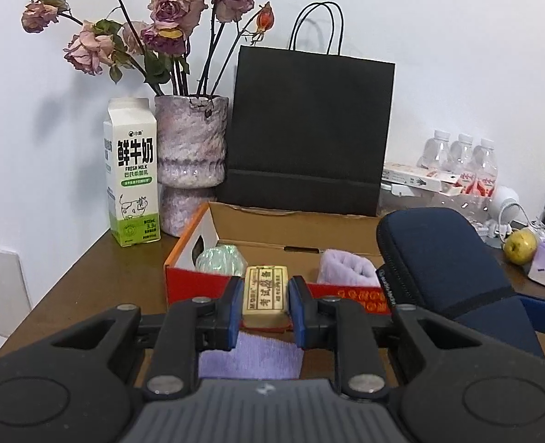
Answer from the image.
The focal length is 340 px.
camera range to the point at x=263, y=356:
0.33 meters
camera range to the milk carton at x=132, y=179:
0.50 meters
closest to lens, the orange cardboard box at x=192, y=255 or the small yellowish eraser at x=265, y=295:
the small yellowish eraser
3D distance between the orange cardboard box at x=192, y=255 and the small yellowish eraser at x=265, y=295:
0.31 meters
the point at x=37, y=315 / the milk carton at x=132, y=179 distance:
0.26 meters
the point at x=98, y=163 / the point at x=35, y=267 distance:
0.36 meters
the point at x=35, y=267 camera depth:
0.74 meters
